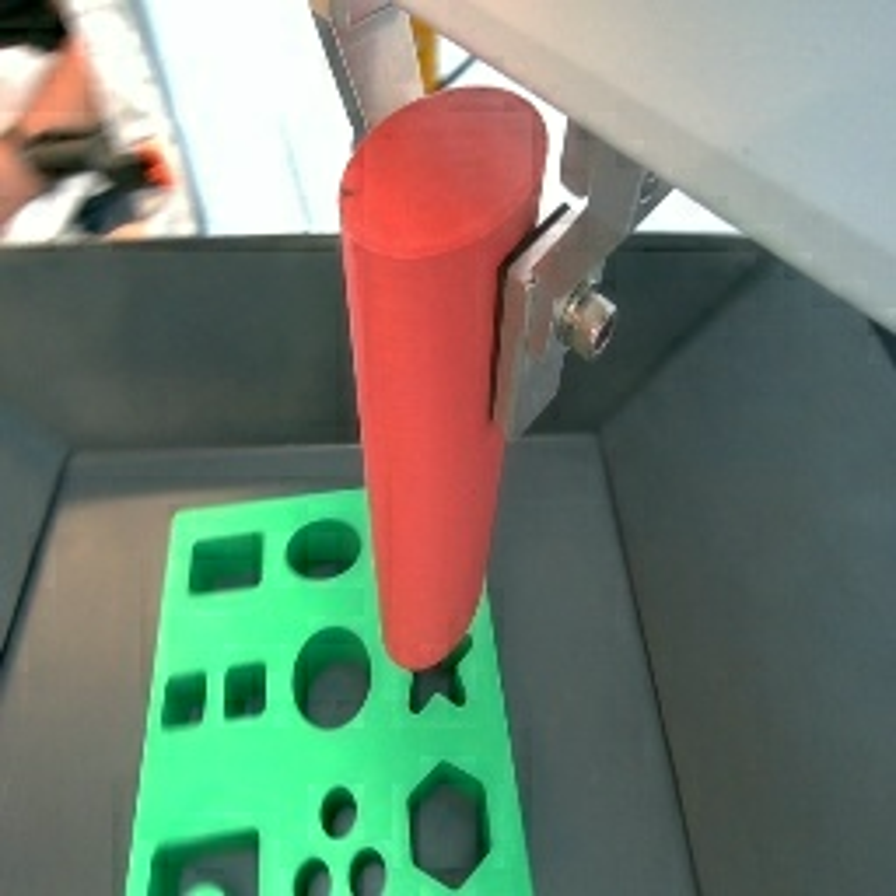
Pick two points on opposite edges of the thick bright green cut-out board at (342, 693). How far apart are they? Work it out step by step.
True size ≈ 23.0 cm
Edges: (152, 693), (502, 693)
Size in the image = 502 - 152 = 350 px
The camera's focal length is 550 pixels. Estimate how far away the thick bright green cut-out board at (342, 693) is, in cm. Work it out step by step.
Distance from the camera = focal length * true size / size in the image = 550 * 23.0 / 350 = 36.1 cm
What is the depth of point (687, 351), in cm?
47.2
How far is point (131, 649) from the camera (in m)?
0.417
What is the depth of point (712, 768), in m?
0.368
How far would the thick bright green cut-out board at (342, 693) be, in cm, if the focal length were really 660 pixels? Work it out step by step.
Distance from the camera = focal length * true size / size in the image = 660 * 23.0 / 350 = 43.4 cm
